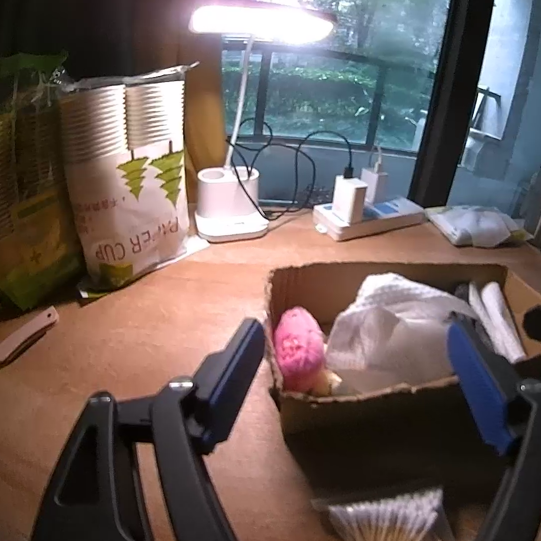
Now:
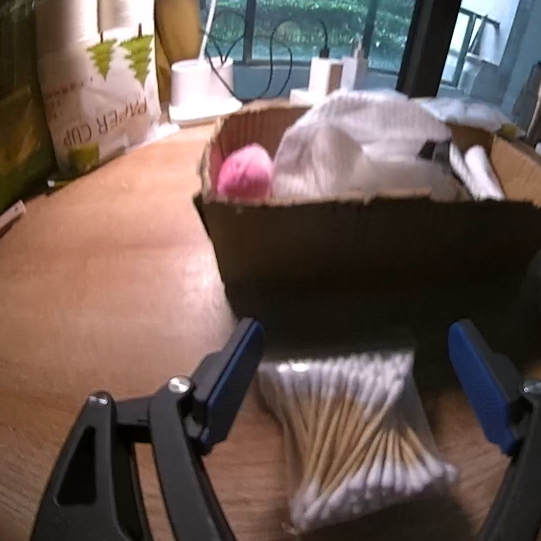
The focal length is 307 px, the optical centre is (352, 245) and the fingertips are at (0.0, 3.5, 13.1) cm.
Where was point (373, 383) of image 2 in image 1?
[416, 516]
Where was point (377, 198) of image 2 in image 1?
[422, 388]
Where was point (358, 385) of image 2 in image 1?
[405, 518]
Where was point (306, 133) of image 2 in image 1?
[357, 318]
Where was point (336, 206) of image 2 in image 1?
[389, 395]
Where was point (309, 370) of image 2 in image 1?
[369, 509]
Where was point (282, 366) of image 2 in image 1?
[347, 508]
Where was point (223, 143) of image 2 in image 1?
[273, 307]
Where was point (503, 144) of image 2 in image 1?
[516, 279]
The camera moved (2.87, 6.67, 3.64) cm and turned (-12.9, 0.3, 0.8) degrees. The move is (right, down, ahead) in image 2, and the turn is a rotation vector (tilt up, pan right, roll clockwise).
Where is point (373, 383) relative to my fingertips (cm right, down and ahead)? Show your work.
Match in image 1: (416, 516)
Lens distortion: too large to triangulate
Depth ~ 11.7 cm
Right of the camera ~ 0.8 cm
Down from the camera ~ 5.7 cm
From the fingertips = (right, down, depth) - fingertips = (0.8, 5.7, 11.7) - (0.0, 3.5, 13.1) = (0.8, 2.2, -1.4) cm
Would the fingertips close on that exact spot? maybe
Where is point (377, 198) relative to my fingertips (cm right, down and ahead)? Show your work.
Match in image 1: (422, 388)
Lens distortion: too large to triangulate
Depth ~ 14.1 cm
Right of the camera = (x - centre x) * depth / focal length = (377 - 352) * 14.1 / 307 = 1.1 cm
Down from the camera = (y - centre y) * depth / focal length = (198 - 245) * 14.1 / 307 = -2.2 cm
From the fingertips = (right, down, depth) - fingertips = (1.1, -2.2, 14.1) - (0.0, 3.5, 13.1) = (1.1, -5.7, 1.0) cm
Would the fingertips close on that exact spot? no
